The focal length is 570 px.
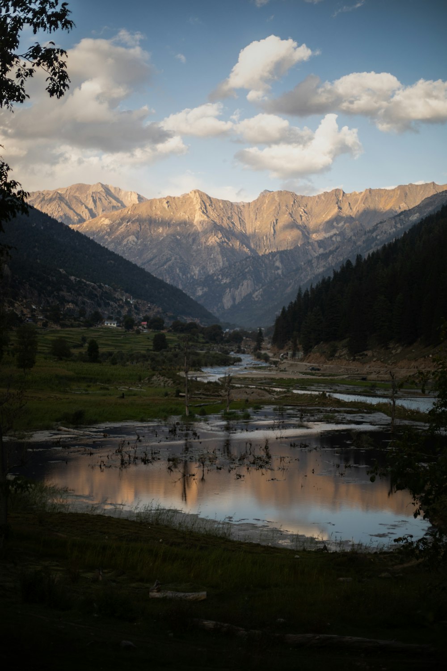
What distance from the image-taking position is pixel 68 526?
25000 millimetres

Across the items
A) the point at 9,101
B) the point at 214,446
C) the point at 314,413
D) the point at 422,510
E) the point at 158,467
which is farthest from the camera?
the point at 314,413

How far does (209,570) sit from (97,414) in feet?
167

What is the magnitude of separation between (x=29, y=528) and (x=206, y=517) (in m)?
10.7

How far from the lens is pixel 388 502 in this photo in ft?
117

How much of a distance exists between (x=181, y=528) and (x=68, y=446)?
25202mm

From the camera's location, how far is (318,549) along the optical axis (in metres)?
25.5

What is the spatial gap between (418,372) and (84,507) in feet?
72.1

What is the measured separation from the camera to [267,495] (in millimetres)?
36062

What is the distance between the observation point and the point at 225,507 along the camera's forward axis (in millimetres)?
33250

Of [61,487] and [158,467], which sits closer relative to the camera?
[61,487]

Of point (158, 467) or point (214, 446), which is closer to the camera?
point (158, 467)

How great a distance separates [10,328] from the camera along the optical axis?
21641 mm

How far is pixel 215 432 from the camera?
62.5m

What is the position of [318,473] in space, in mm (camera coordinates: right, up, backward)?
(7113, -10244, -42812)

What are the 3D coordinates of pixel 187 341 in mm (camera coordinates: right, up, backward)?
(-4586, -760, -72312)

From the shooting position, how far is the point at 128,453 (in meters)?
47.6

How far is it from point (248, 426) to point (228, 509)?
3489 cm

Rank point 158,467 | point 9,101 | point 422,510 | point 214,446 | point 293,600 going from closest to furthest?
point 293,600
point 9,101
point 422,510
point 158,467
point 214,446

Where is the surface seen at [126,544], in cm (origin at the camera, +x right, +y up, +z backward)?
(-370, -799, -2197)

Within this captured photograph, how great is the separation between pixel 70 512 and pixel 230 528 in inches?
320

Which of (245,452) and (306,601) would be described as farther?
(245,452)

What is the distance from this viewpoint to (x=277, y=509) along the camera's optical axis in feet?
110
